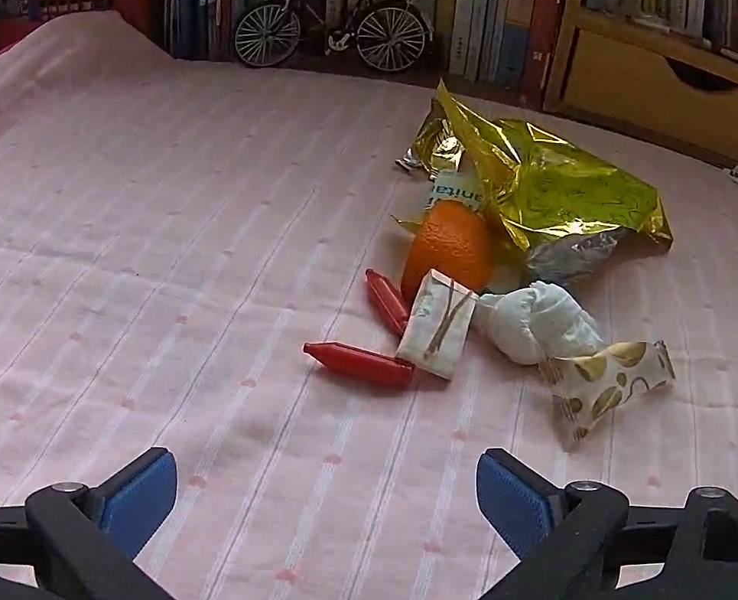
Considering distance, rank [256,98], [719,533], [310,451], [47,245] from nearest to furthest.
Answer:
[719,533]
[310,451]
[47,245]
[256,98]

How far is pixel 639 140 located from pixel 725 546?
447 mm

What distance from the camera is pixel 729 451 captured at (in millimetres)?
219

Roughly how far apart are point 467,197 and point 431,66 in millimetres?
268

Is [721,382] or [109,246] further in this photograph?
[109,246]

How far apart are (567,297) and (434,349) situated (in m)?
0.063

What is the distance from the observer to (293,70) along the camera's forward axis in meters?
0.466

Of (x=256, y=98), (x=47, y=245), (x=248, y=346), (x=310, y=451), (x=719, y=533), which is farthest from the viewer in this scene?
(x=256, y=98)

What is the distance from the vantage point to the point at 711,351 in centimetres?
26.3

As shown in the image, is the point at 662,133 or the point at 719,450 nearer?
the point at 719,450

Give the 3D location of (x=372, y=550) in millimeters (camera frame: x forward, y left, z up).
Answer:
(183, -2, -85)

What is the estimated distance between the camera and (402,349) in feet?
0.749

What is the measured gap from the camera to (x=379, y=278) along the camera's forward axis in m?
0.264

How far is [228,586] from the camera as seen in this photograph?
168 millimetres

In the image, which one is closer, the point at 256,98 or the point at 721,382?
the point at 721,382

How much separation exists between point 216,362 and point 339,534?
0.298 feet

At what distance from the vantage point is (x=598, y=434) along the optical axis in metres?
0.223

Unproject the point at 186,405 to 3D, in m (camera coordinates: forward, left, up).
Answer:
(0.217, 0.072, -0.042)

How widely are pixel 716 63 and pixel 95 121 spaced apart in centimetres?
50.6

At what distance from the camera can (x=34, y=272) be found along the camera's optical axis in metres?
0.263

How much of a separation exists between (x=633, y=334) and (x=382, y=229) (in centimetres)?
14.4

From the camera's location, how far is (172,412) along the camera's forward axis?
21.4 cm

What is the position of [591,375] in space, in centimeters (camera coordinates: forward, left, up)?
(22.0, -9.1, -3.0)
